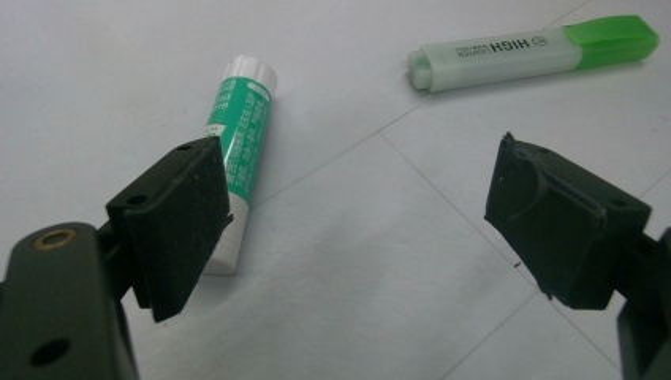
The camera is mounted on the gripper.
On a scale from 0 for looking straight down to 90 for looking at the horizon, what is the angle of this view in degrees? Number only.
29
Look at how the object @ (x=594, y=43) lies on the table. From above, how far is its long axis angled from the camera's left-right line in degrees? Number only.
9
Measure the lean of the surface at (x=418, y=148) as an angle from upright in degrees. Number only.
90
